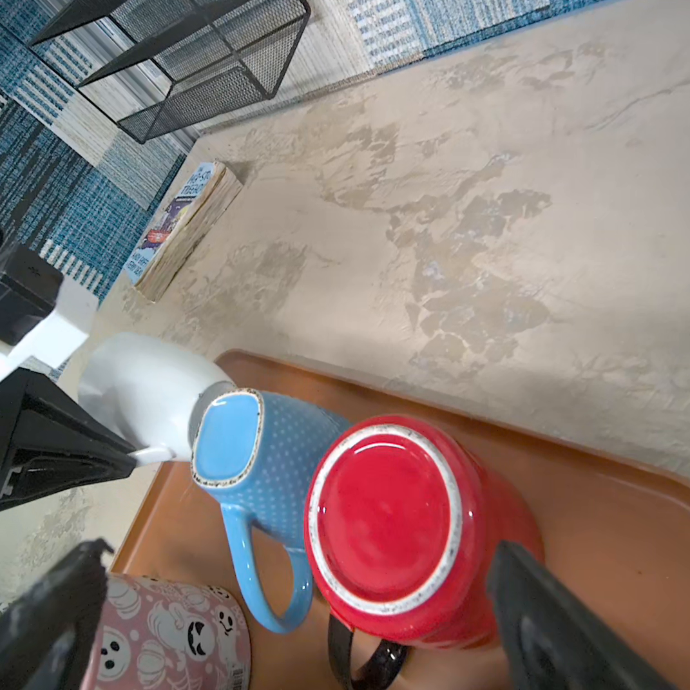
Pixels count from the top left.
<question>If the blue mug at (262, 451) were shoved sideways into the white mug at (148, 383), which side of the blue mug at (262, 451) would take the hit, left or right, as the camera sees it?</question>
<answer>left</answer>
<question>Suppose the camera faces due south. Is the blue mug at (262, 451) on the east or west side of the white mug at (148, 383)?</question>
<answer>west</answer>
